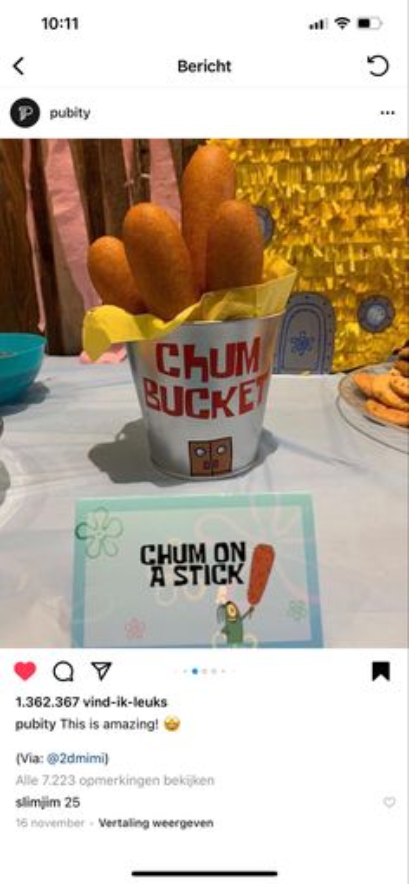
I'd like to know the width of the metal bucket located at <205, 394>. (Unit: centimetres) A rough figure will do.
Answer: Approx. 13 cm
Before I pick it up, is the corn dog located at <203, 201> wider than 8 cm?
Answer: No
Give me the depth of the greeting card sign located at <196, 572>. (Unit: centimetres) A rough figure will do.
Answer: Approx. 65 cm
